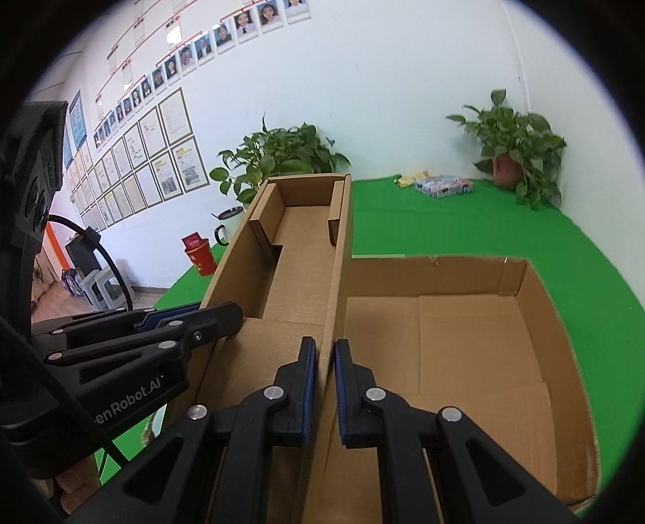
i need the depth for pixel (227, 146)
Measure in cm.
106.1 centimeters.
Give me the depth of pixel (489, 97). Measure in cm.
61.6 centimeters.
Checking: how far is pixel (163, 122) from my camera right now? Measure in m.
1.020 meters.
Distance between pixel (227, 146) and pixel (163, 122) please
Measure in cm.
53.6 centimeters.
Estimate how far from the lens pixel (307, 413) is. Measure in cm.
7.1 centimeters.
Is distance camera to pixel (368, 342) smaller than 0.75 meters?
Yes.
